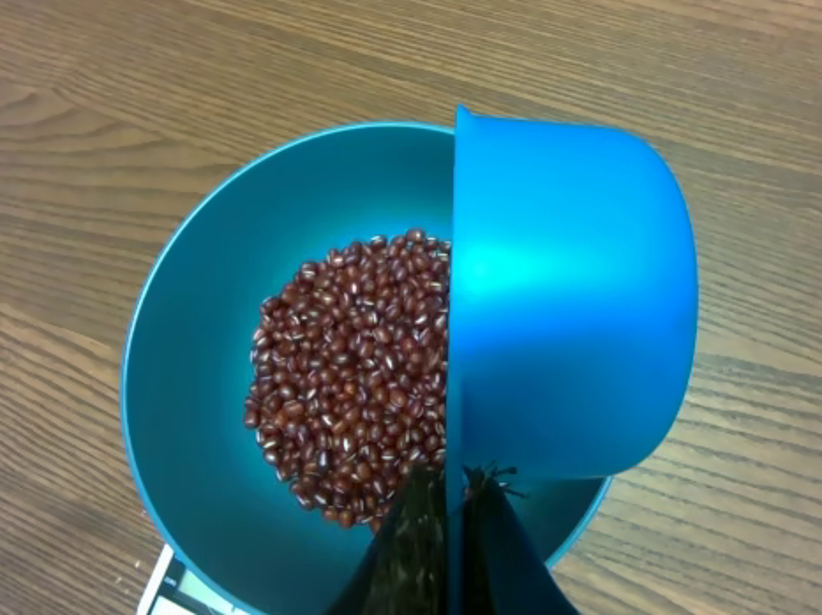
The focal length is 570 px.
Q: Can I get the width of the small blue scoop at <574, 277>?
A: About 4.4 cm
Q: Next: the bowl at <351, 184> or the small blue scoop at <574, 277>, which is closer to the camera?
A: The small blue scoop
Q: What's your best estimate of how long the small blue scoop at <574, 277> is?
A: About 7.0 cm
